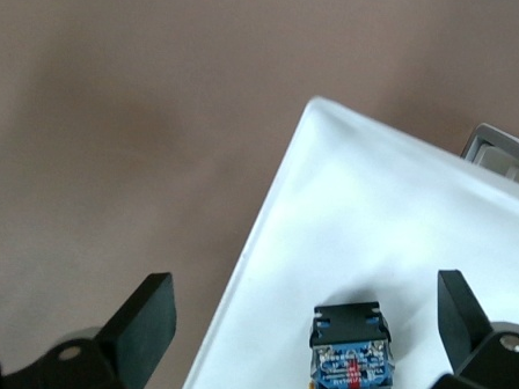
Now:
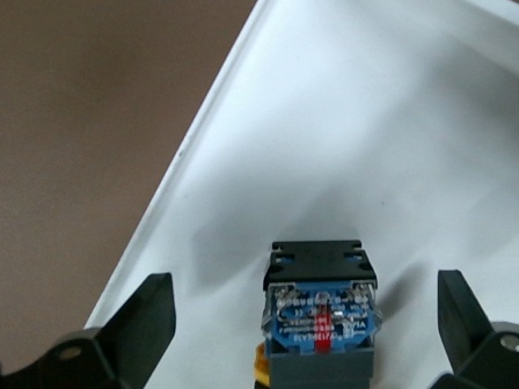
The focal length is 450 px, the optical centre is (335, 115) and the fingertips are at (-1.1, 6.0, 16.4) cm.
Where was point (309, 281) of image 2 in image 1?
[341, 343]
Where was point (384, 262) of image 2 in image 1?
[395, 319]
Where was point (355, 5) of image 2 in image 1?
[358, 143]
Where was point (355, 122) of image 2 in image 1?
[366, 220]
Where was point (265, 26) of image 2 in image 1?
[296, 164]
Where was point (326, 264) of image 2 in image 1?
[353, 327]
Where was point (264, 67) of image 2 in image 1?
[297, 191]
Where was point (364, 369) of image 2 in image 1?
out of view
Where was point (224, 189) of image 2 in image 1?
[275, 274]
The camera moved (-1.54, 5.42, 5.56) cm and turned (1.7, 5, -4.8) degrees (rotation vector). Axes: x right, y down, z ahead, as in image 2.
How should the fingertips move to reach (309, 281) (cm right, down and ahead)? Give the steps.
Match in image 1: (341, 343)
Lens distortion: small
Corrected for the turn = (341, 343) rotated by (-1.7, -5, 4.8) degrees = (281, 359)
Parallax in y = 359 - 281 = 78 px
Pixels from centre = 359 - 115 = 244 px
Depth = (focal length × move down - pixels from centre × move ahead) / parallax = (450 × 5.42 - 244 × 5.56) / 78 = (2439 - 1356.64) / 78 = 1082.36 / 78 = 13.9 cm
Right of the camera = (x - centre x) × depth / focal length = (309 - 335) × 13.9 / 450 = -0.8 cm
Down from the camera = (y - centre y) × depth / focal length = (281 - 115) × 13.9 / 450 = 5.1 cm
Offset = (right, down, depth) - fingertips = (-0.8, 5.1, 13.9) - (-1.1, 6.0, 16.4) = (0.3, -0.9, -2.5) cm
Between the fingers? maybe
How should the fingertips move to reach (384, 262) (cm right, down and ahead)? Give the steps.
Match in image 1: (395, 319)
Lens distortion: small
Corrected for the turn = (395, 319) rotated by (-1.7, -5, 4.8) degrees = (338, 337)
Parallax in y = 337 - 262 = 75 px
Pixels from centre = 337 - 115 = 222 px
Depth = (focal length × move down - pixels from centre × move ahead) / parallax = (450 × 5.42 - 222 × 5.56) / 75 = (2439 - 1234.32) / 75 = 1204.68 / 75 = 16.1 cm
Right of the camera = (x - centre x) × depth / focal length = (384 - 335) × 16.1 / 450 = 1.8 cm
Down from the camera = (y - centre y) × depth / focal length = (262 - 115) × 16.1 / 450 = 5.3 cm
Offset = (right, down, depth) - fingertips = (1.8, 5.3, 16.1) - (-1.1, 6.0, 16.4) = (2.9, -0.7, -0.3) cm
Between the fingers? maybe
